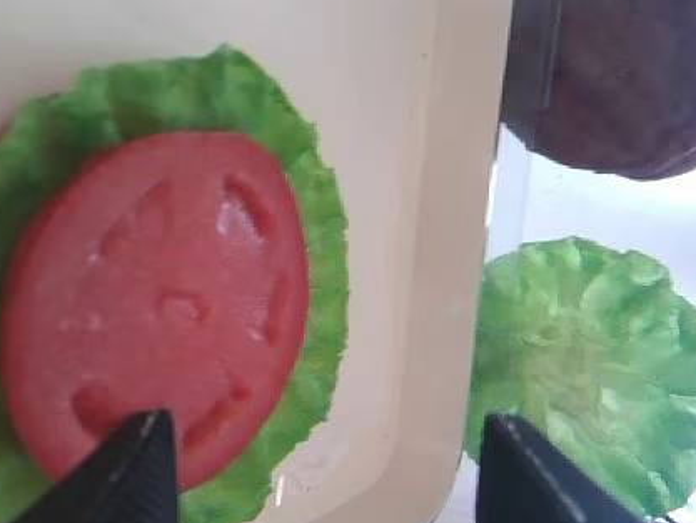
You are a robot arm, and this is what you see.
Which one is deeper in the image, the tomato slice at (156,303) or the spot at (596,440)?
spot at (596,440)

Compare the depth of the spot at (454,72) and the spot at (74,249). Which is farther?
spot at (454,72)

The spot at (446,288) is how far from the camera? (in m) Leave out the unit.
0.301

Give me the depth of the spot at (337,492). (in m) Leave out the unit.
0.295

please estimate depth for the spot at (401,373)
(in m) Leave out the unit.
0.313

